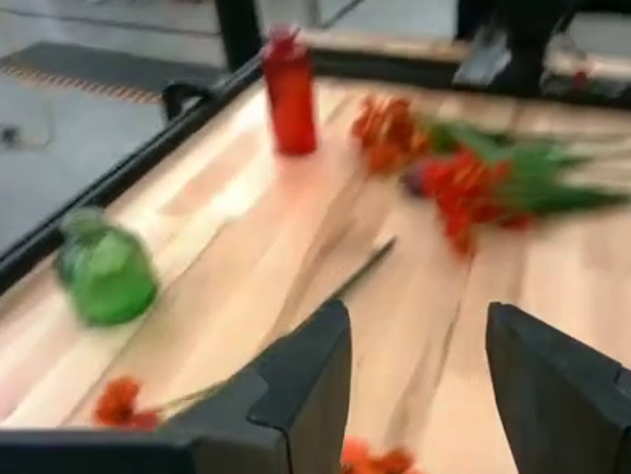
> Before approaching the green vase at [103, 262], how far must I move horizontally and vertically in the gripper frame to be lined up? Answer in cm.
Left 20.8 cm, then down 8.9 cm
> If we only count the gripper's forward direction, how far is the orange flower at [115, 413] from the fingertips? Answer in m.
0.134 m
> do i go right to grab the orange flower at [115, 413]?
No
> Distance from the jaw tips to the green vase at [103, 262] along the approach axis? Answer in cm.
24.1 cm
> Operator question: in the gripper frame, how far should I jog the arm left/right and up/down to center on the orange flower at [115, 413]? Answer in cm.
Left 15.5 cm, then down 13.4 cm
